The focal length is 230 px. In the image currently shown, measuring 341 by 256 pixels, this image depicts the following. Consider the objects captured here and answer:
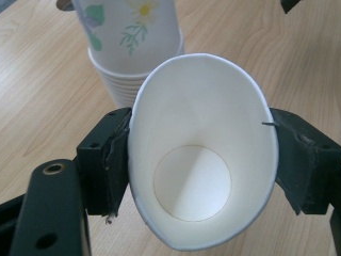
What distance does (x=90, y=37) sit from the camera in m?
0.149

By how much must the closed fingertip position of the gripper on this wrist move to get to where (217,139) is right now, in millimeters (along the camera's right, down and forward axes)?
(13, 5, 37)

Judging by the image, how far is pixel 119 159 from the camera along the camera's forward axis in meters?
0.087

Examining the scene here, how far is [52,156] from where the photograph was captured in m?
0.251

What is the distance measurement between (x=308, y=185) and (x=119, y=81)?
137 mm

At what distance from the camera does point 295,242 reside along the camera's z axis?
19.0cm

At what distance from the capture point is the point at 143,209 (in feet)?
0.284

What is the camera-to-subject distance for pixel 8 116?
281mm

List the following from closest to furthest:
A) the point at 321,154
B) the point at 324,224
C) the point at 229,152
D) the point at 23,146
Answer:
the point at 321,154
the point at 229,152
the point at 324,224
the point at 23,146

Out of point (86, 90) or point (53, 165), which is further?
point (86, 90)

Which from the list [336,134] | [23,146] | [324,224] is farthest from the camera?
[23,146]

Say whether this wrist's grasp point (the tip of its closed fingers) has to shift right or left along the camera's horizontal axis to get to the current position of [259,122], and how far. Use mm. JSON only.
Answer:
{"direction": "right", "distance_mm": 24}

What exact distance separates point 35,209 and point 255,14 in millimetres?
362

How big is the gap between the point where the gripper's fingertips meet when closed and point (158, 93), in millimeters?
29

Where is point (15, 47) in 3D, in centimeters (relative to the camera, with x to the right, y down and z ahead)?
(-21.6, -11.2, 33.5)

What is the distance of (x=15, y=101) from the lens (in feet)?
0.950

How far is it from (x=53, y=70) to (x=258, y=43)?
0.888 feet

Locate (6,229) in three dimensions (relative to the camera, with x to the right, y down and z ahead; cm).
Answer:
(-4.6, 2.9, 6.9)

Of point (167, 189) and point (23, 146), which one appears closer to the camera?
point (167, 189)

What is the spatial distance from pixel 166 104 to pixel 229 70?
0.037 metres

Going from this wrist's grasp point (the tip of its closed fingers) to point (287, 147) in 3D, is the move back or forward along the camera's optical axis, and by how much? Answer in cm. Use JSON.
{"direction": "back", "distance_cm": 2.3}

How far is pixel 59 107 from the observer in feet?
0.920

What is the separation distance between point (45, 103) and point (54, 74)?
44 mm

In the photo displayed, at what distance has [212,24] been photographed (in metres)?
0.323

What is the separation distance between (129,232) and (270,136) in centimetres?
16.3

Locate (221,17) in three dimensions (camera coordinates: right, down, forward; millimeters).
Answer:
(73, -159, 329)

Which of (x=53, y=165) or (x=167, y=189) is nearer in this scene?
(x=53, y=165)
